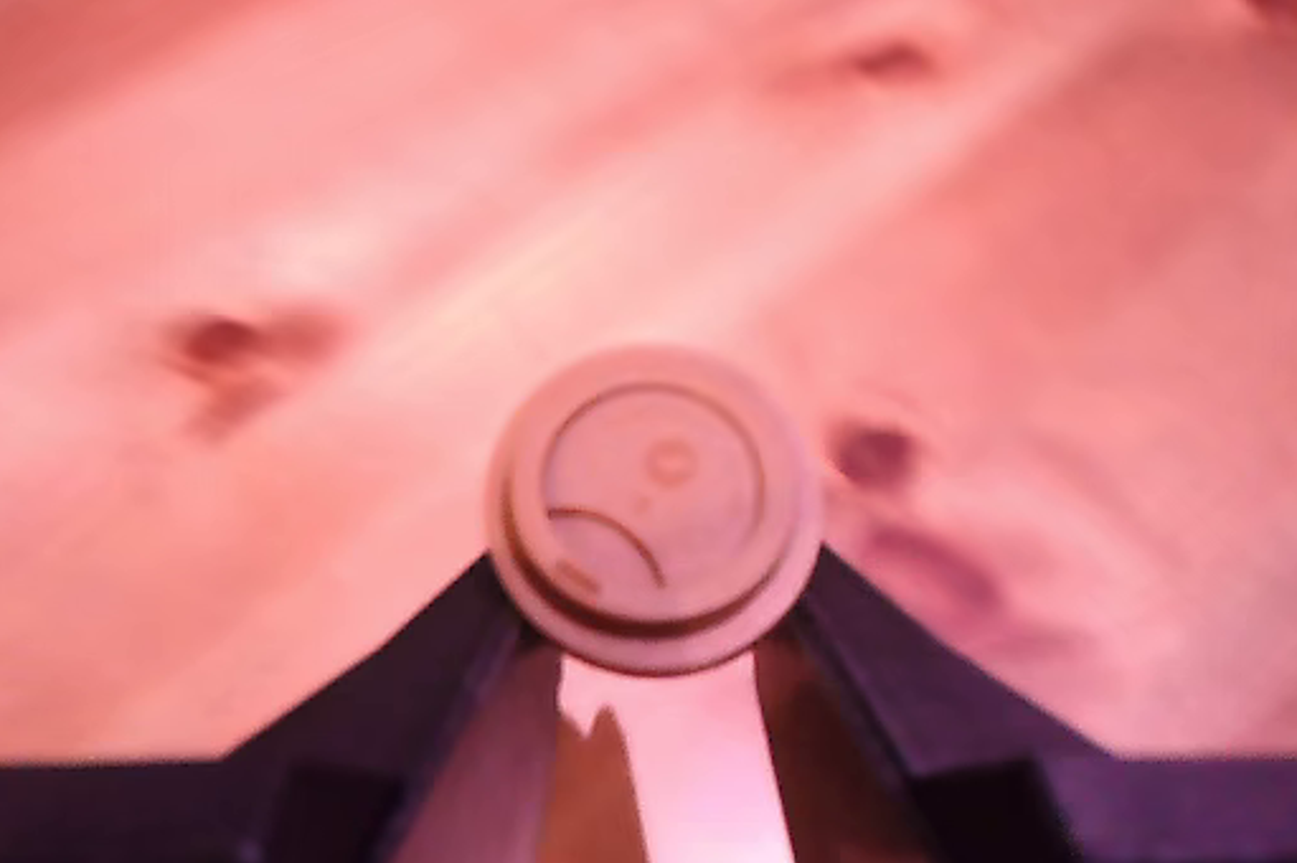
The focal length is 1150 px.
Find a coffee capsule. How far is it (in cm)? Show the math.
Location: (656, 503)
Endpoints: (537, 625), (765, 397)
Apparent size = sqrt((765 - 537)**2 + (625 - 397)**2) = 322 px
Physical size ~ 2.8 cm
Depth = focal length * physical size / apparent size = 1150 * 2.8 / 322 = 10.0 cm
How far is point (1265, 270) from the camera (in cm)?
24.4
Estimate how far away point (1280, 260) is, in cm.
24.6
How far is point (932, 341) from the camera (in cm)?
23.3
